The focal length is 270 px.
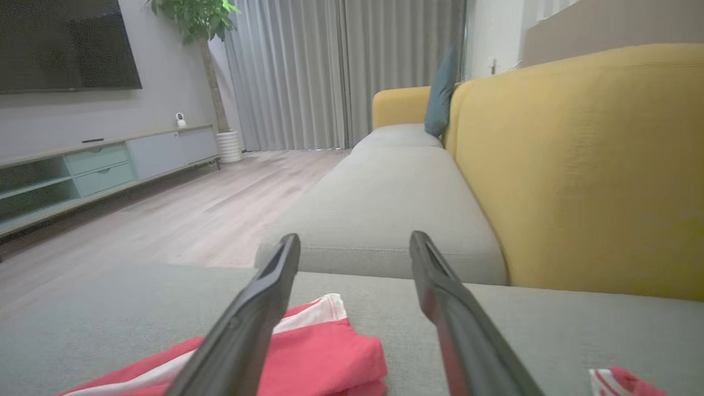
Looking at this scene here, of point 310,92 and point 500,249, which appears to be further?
point 310,92

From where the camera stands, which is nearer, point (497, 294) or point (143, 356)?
point (143, 356)

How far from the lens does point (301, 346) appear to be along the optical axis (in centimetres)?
26.6

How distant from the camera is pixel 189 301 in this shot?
0.383m

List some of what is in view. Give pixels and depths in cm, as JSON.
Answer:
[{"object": "red shorts", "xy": [322, 358], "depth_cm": 24.6}]

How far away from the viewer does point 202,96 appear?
320.6 cm

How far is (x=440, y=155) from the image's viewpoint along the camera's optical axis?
130.1 cm

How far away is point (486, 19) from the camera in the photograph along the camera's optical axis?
2191mm

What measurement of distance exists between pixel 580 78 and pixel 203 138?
3087mm

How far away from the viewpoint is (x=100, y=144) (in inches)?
72.94

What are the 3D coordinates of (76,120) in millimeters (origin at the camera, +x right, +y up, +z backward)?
(-2029, 574, -1967)

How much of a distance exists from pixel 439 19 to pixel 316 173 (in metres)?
2.253

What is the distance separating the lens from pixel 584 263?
1.397ft

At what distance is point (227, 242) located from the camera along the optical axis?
1396 millimetres

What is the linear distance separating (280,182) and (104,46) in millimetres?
1705

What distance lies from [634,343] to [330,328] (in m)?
0.323

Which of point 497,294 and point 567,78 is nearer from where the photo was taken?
point 497,294

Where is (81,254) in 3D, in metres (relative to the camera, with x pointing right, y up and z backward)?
(-1.457, -0.302, -1.395)
